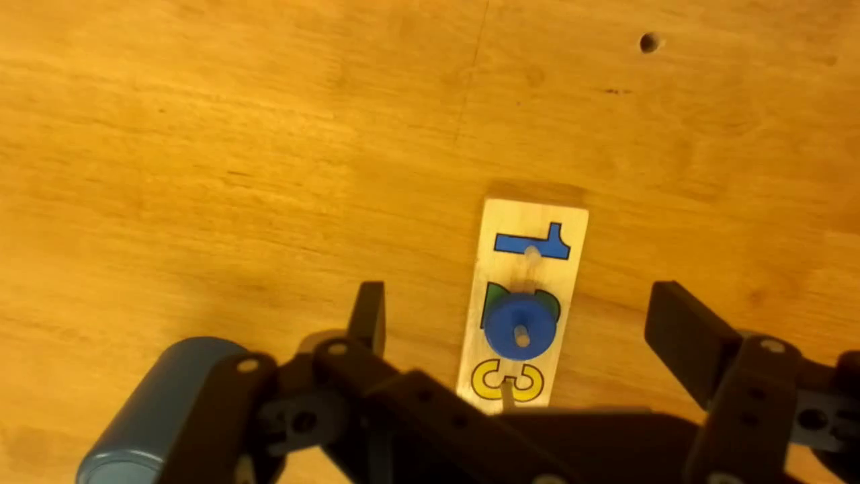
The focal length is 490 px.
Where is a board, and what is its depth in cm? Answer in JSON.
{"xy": [494, 268], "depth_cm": 26.5}
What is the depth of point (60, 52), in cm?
24.7
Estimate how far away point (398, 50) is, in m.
0.24
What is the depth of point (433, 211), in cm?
26.3
